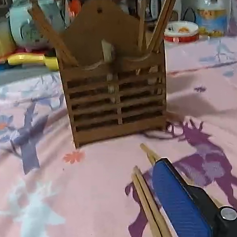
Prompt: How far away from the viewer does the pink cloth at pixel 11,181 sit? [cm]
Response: Approximately 28.8 cm.

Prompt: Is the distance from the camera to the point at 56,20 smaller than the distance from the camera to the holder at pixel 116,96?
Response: nope

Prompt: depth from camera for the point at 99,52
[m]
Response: Roughly 0.361 m.

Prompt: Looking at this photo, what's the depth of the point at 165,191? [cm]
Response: That's 11.0 cm.

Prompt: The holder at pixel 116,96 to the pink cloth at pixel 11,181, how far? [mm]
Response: Looks like 178 mm.

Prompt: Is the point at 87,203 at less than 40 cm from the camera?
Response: yep

